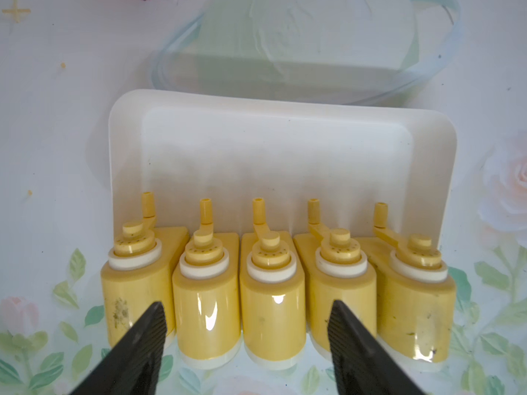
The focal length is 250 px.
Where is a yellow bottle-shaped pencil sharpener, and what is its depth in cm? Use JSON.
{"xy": [135, 274], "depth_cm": 16.0}
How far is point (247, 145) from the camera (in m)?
0.231
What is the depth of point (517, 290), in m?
0.261
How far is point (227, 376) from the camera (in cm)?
27.4
